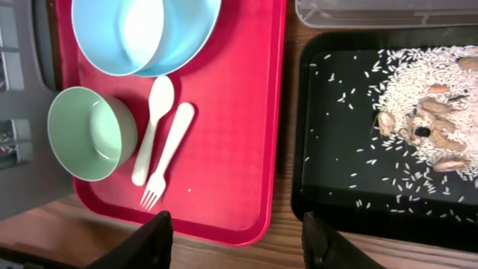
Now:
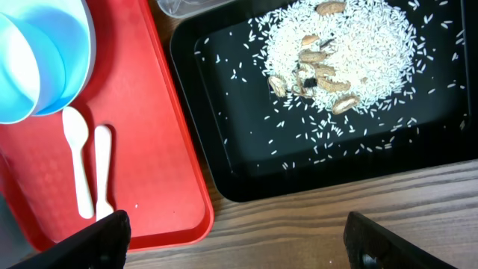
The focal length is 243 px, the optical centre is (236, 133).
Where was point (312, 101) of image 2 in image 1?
[415, 150]
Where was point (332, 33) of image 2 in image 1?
[466, 90]
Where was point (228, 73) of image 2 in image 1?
[336, 95]
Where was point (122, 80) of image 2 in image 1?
[225, 67]
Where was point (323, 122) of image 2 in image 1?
[417, 174]
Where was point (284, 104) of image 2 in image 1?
[383, 144]
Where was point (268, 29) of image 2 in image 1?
[397, 65]
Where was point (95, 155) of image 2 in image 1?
[171, 128]
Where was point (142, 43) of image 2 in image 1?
[259, 39]
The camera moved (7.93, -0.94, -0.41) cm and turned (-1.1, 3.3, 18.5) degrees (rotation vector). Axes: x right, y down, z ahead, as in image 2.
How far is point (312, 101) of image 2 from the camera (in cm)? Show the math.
In image 1: (415, 150)
Lens distortion: small
Without the rotation = (415, 150) rotated by (1.1, -3.3, -18.5) degrees = (390, 92)
Disparity in x = 390 - 312 = 78 px
Pixels from centre = 390 - 236 = 154 px
Depth = (focal length * move right - pixels from centre * move ahead) / disparity = (243 * 7.93 - 154 * (-0.41)) / 78 = (1926.99 - (-63.14)) / 78 = 1990.13 / 78 = 25.5 cm
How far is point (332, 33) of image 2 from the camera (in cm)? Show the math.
In image 1: (466, 90)
Lens distortion: small
Without the rotation = (466, 90) rotated by (1.1, -3.3, -18.5) degrees = (418, 22)
Disparity in x = 418 - 332 = 86 px
Pixels from centre = 418 - 236 = 182 px
Depth = (focal length * move right - pixels from centre * move ahead) / disparity = (243 * 7.93 - 182 * (-0.41)) / 86 = (1926.99 - (-74.62)) / 86 = 2001.61 / 86 = 23.3 cm
